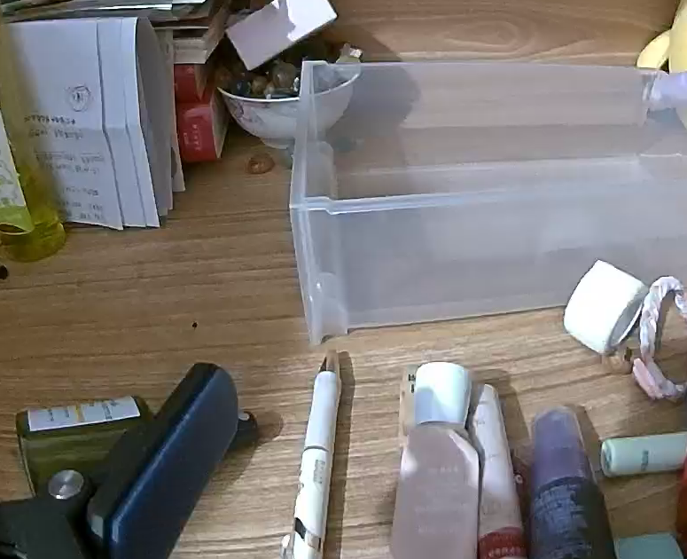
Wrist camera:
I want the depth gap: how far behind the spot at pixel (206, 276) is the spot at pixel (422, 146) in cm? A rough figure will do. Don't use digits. Six centimetres.
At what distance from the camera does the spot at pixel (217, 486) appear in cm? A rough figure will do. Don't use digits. Twenty centimetres.
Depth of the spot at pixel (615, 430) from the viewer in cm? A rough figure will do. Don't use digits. Twenty-one centimetres.
